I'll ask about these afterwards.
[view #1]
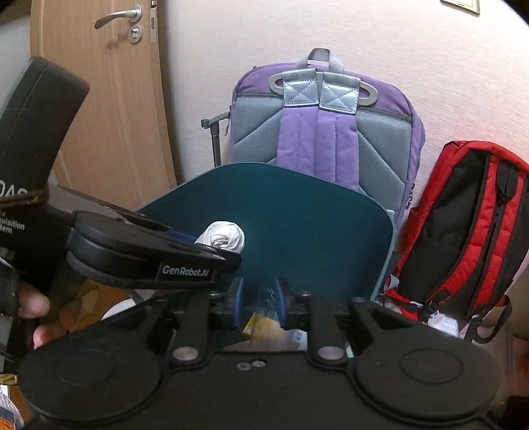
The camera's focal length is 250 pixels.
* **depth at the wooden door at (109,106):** 58.3 cm
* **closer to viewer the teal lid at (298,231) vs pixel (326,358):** pixel (326,358)
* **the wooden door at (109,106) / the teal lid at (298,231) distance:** 68.5 cm
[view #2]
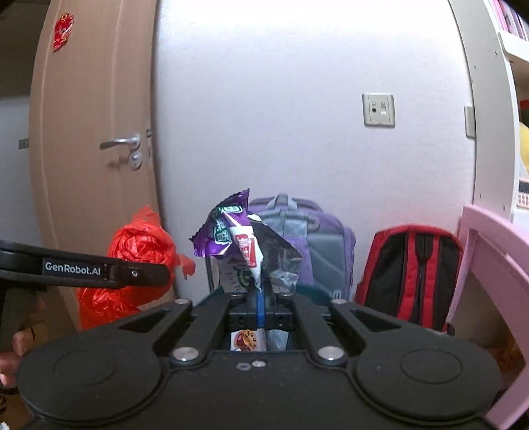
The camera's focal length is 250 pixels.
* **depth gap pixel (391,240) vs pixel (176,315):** 45.9 cm
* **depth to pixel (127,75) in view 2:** 62.1 cm
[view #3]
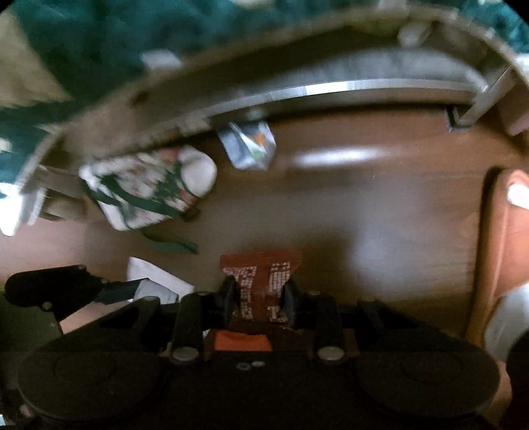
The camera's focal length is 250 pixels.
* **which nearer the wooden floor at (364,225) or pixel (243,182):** the wooden floor at (364,225)
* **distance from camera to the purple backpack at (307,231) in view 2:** 50.4 cm
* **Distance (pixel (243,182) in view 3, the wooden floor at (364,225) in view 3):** 15.7 cm
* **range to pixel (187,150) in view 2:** 74.9 cm
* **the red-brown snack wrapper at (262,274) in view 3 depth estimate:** 12.9 cm
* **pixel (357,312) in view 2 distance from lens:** 8.2 cm
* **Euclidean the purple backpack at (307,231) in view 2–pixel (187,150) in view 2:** 48.9 cm
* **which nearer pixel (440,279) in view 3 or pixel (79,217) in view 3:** pixel (440,279) in view 3
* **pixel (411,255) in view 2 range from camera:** 52.1 cm
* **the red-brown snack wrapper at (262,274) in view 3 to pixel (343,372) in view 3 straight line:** 8.3 cm
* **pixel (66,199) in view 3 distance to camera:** 36.9 cm
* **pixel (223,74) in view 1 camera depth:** 51.6 cm
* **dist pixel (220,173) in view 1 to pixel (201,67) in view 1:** 42.7 cm
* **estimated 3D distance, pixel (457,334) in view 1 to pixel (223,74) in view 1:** 80.8 cm
